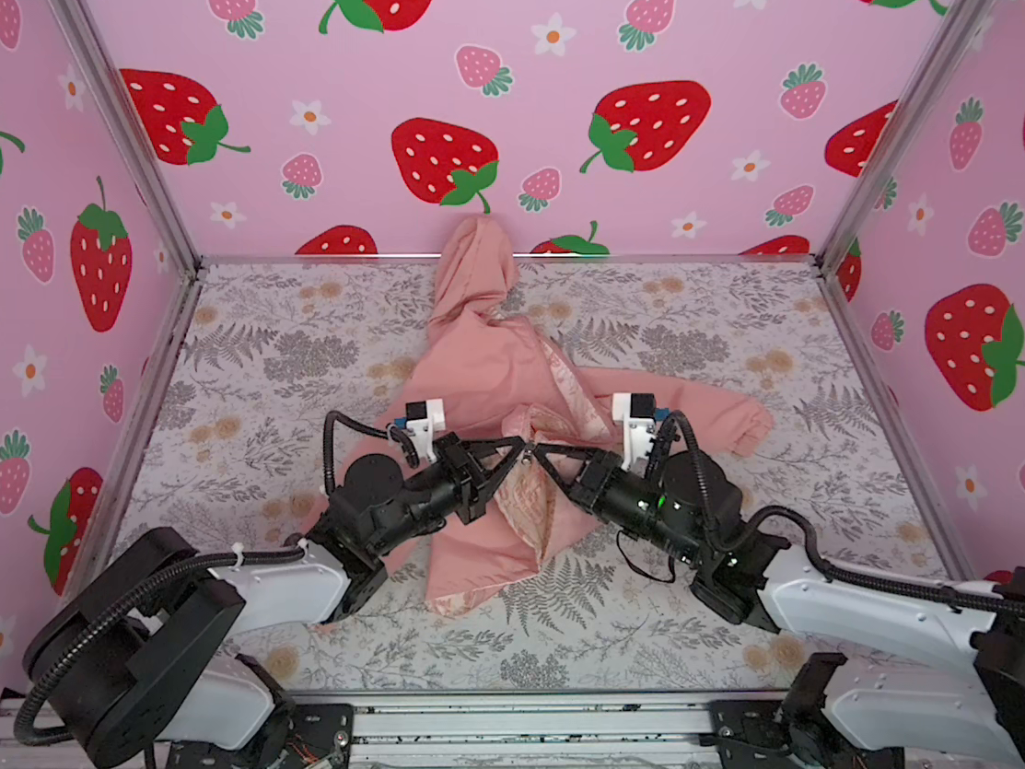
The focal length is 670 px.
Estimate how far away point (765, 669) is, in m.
0.808
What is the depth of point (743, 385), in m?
1.068
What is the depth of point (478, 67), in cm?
99.4
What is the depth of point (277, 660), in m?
0.819
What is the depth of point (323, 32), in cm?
95.5
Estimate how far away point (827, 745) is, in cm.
65.8
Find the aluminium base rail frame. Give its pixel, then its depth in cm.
(513, 765), 74.5 cm
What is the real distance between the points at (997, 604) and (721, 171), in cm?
81.2
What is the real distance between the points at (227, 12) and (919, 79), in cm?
99.7
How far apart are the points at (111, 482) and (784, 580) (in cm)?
92.2
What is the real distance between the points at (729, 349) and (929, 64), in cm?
49.8
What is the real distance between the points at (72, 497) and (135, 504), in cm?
8.6
